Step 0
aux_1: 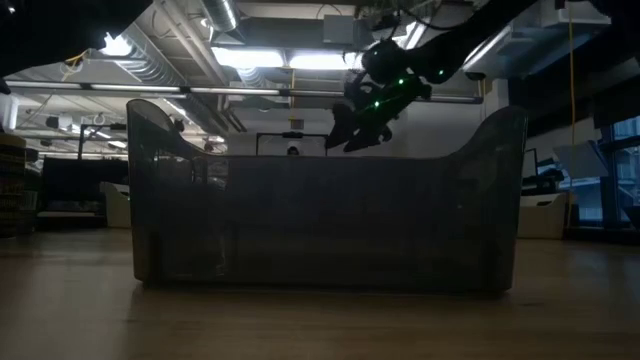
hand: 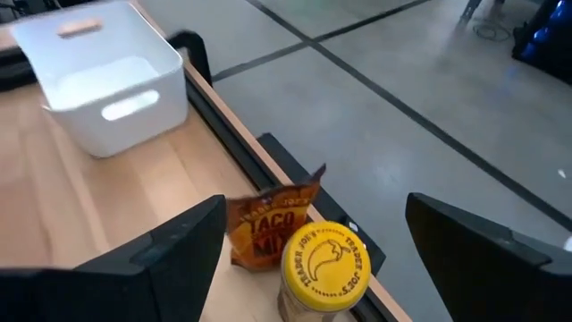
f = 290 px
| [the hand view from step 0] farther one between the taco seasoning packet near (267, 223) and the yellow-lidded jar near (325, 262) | the taco seasoning packet |
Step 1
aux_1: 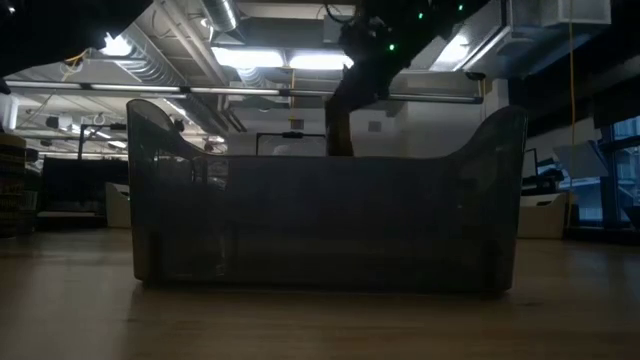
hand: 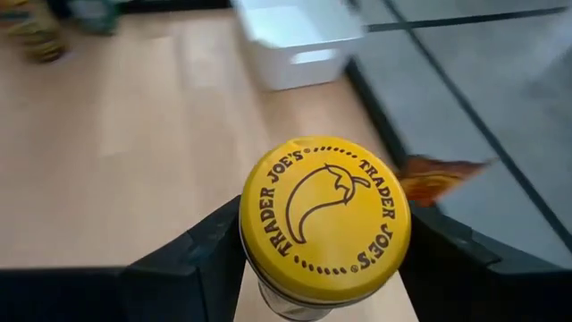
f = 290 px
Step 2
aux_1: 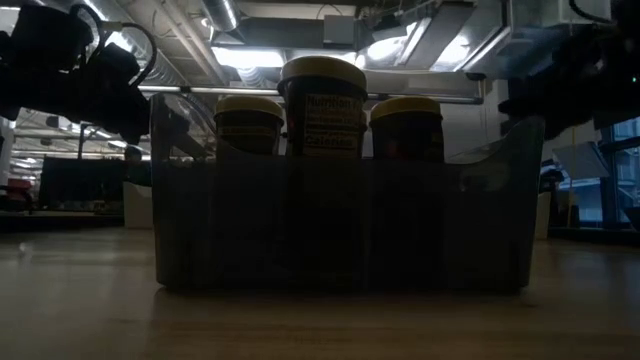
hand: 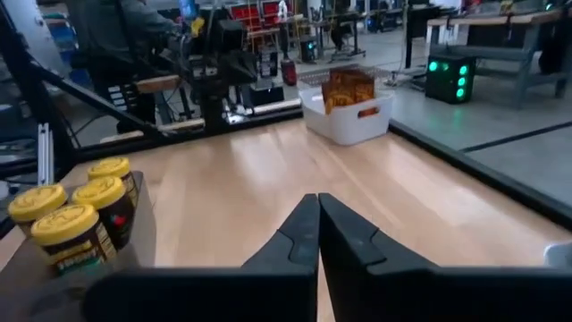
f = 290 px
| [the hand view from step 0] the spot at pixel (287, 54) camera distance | 2.02 m |
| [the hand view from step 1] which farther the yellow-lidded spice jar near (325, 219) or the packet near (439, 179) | the packet |
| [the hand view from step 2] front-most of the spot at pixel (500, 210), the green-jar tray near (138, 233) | the green-jar tray near (138, 233) |
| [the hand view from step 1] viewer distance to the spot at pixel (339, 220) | 0.08 m |
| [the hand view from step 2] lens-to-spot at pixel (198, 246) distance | 0.37 m |
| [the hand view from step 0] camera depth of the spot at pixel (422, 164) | 1.44 m |
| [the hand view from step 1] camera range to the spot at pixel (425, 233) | 0.08 m |
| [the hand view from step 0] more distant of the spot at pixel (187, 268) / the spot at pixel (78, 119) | the spot at pixel (78, 119) |
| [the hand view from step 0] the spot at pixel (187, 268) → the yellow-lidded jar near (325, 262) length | 0.10 m |
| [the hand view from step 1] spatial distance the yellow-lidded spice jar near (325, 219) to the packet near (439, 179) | 0.23 m |
